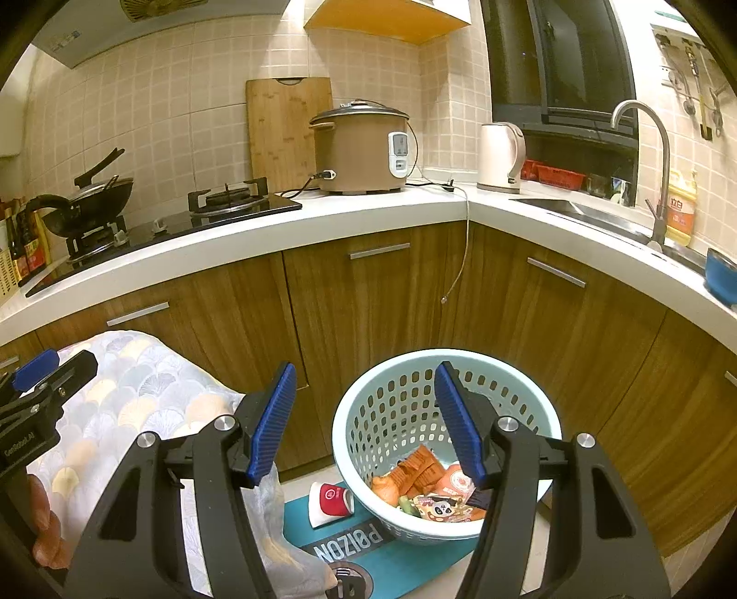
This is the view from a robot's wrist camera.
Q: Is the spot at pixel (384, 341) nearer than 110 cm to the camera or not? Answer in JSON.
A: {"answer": true}
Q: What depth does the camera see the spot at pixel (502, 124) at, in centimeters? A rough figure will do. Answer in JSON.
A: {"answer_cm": 71}
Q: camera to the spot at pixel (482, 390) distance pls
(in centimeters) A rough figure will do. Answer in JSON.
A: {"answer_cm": 39}
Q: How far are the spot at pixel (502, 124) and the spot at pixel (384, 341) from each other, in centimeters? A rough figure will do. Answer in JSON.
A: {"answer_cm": 77}
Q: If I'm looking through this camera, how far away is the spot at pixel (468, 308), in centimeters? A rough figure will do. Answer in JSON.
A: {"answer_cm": 74}
